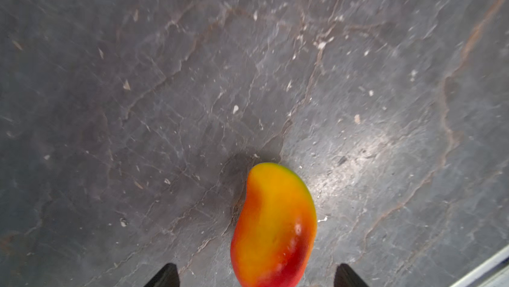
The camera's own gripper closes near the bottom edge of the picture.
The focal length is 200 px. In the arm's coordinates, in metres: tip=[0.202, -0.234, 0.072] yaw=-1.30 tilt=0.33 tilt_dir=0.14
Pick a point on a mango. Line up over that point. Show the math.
Mango: at (274, 235)
Spot straight below the gripper: (251, 249)
Gap right in the picture ≈ 0.013 m
Gap up in the picture ≈ 0.009 m
Picture right, in the arm's axes = (cos(yaw), sin(yaw)) = (cos(-1.30), sin(-1.30)) = (0.267, -0.964)
Picture up, in the arm's axes = (-sin(yaw), cos(yaw)) = (0.964, 0.267)
Move = gap right × picture right + gap up × picture up = 0.013 × (0.267, -0.964) + 0.009 × (0.964, 0.267) = (0.012, -0.010) m
New position = tip + move = (0.202, -0.234) + (0.012, -0.010) = (0.214, -0.244) m
Length of the move = √(0.012² + (-0.010)²) = 0.016 m
Lined up to begin with (within 0.02 m)? 0.016 < 0.02, so yes
